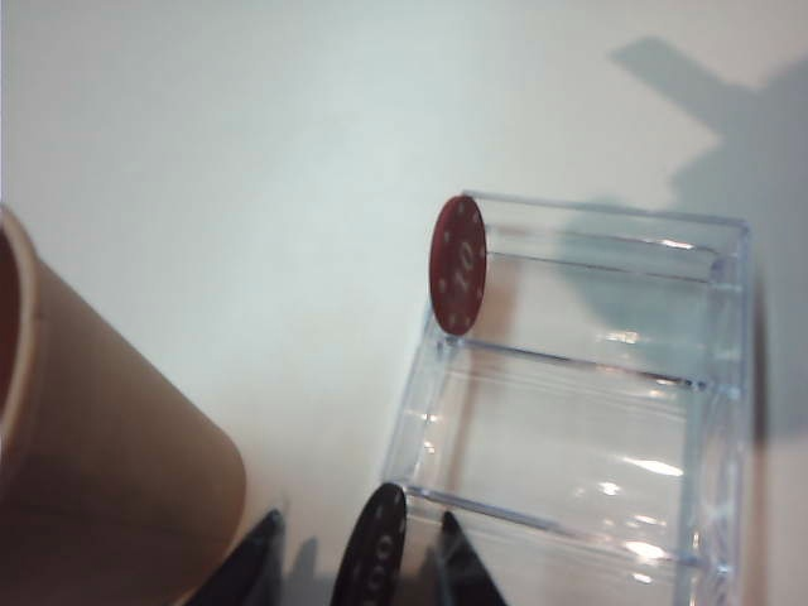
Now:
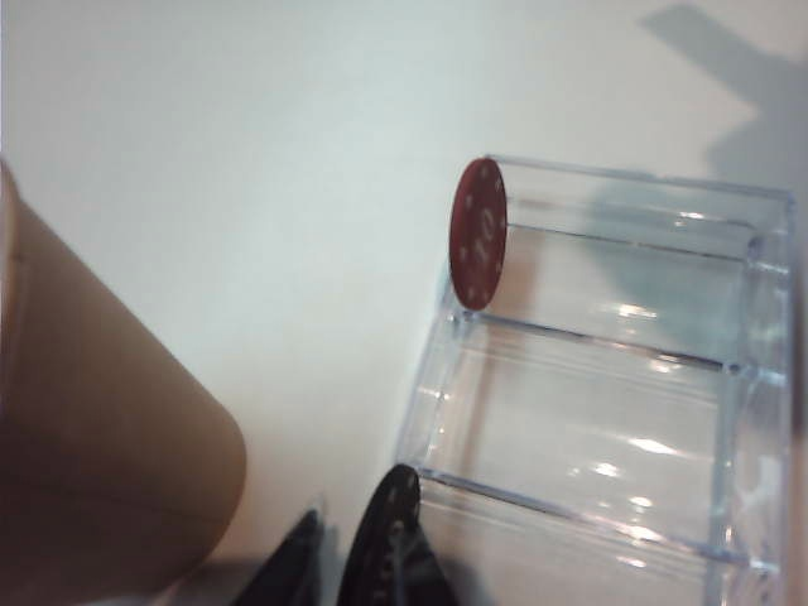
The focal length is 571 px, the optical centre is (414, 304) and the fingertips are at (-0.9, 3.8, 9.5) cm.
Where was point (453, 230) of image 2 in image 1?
[433, 263]
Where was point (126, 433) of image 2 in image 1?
[133, 463]
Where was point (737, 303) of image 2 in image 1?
[703, 323]
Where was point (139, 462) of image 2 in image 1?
[145, 488]
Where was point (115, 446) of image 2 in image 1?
[123, 475]
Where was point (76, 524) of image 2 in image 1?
[89, 546]
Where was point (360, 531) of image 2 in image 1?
[350, 546]
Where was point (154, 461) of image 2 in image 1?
[159, 486]
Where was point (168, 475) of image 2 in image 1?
[172, 498]
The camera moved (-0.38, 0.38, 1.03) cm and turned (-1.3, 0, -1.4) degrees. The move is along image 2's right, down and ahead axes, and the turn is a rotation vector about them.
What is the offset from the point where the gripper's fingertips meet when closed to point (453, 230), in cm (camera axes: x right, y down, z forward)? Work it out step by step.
Match in image 1: (433, 263)
Lens distortion: small
With the camera's turn undone = (433, 263) rotated by (1.3, 0, 1.4) degrees = (434, 250)
Parallax in y = 250 - 230 = 20 px
Pixels from centre = 250 - 304 = -54 px
Depth = (focal length × move down - pixels from centre × move ahead) / parallax = (571 × 0.38 - (-54) × 1.03) / 20 = (216.98 - (-55.62)) / 20 = 272.6 / 20 = 13.6 cm
Right of the camera = (x - centre x) × depth / focal length = (453 - 414) × 13.6 / 571 = 0.9 cm
Down from the camera = (y - centre y) × depth / focal length = (230 - 304) × 13.6 / 571 = -1.8 cm
Offset = (right, down, depth) - fingertips = (0.9, -1.8, 13.6) - (-0.9, 3.8, 9.5) = (1.8, -5.6, 4.1) cm
Would closing now pinch that exact spot? no
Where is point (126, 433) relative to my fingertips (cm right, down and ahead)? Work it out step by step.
Match in image 1: (133, 463)
Lens distortion: small
With the camera's turn undone = (133, 463) rotated by (1.3, 0, 1.4) degrees = (131, 442)
Parallax in y = 442 - 433 = 9 px, too small to triangulate
Depth by eye ≈ 9.0 cm
Right of the camera = (x - centre x) × depth / focal length = (126 - 414) × 9.0 / 571 = -4.5 cm
Down from the camera = (y - centre y) × depth / focal length = (433 - 304) × 9.0 / 571 = 2.0 cm
Offset = (right, down, depth) - fingertips = (-4.5, 2.0, 9.0) - (-0.9, 3.8, 9.5) = (-3.6, -1.8, -0.5) cm
Would closing now pinch that exact spot? maybe
